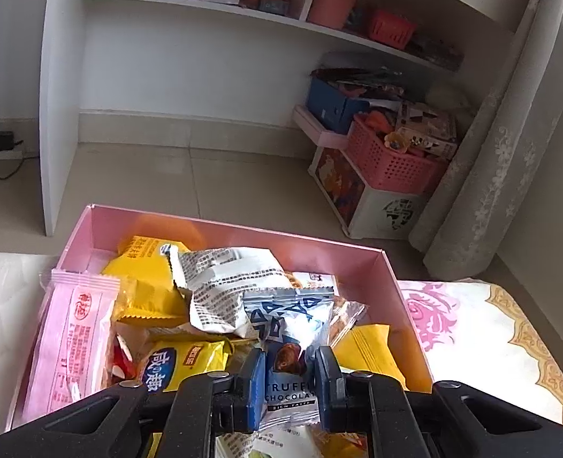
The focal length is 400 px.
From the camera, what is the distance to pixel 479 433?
64mm

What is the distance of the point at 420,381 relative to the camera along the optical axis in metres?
0.243

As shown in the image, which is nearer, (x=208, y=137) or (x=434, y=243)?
(x=434, y=243)

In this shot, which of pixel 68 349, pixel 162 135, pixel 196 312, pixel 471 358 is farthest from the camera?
pixel 162 135

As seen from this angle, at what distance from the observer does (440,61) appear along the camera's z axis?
937 mm

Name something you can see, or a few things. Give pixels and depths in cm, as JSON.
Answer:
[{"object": "pink box", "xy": [394, 296], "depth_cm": 30.3}, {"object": "silver-blue truffle chocolate packet", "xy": [288, 345], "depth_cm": 14.2}]

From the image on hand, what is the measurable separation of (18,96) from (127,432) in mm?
1047

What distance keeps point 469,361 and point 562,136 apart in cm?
71.4

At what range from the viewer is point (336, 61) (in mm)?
1060

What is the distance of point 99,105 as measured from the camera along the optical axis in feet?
3.160

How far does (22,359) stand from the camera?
0.211m

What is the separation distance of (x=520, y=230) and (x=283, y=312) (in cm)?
92.4

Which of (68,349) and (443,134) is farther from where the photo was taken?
(443,134)

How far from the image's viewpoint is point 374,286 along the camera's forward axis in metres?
0.330

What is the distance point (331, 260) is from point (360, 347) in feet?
0.334

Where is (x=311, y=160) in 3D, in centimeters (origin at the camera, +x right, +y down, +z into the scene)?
(9.5, -21.9, 126.1)

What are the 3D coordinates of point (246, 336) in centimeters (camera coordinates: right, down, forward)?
(-1.9, 5.7, 20.7)

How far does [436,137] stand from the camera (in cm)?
81.3
